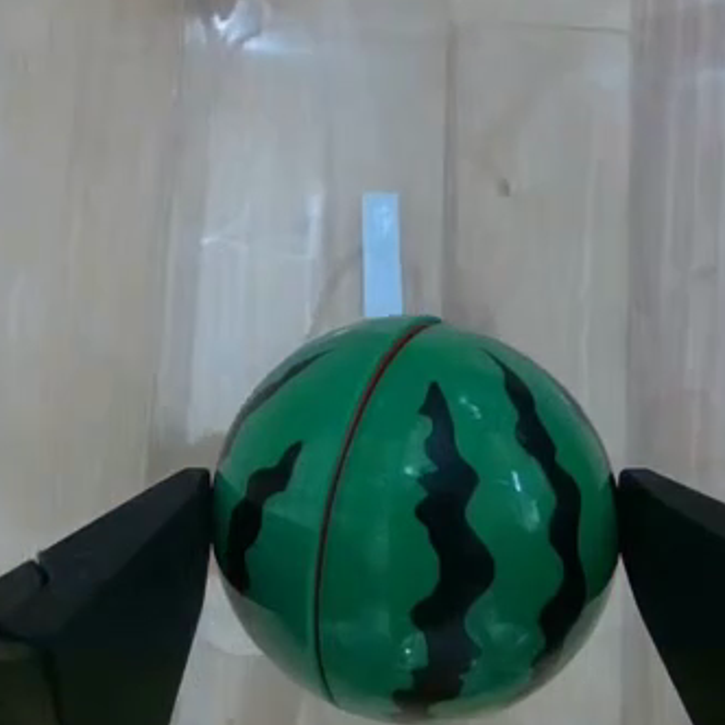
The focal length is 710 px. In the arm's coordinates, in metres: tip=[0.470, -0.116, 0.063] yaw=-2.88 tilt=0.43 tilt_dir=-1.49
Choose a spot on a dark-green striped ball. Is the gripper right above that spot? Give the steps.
Dark-green striped ball: pixel (416, 516)
Where the gripper would land: (424, 507)
Offset right in the image ≈ -0.005 m
Offset up in the image ≈ 0.001 m
Image right, in the arm's axes = (cos(yaw), sin(yaw)) = (cos(-2.88), sin(-2.88)) = (-0.966, -0.259)
Image up, in the arm's axes = (-sin(yaw), cos(yaw)) = (0.259, -0.966)
Move = offset right × image right + offset up × image up = -0.005 × (-0.966, -0.259) + 0.001 × (0.259, -0.966) = (0.005, 0.000) m
Goal = tip + move = (0.470, -0.116) + (0.005, 0.000) = (0.475, -0.116) m
Distance to move = √(0.005² + 0.000²) = 0.005 m
Lined up (within 0.02 m)? 0.005 < 0.02, so yes
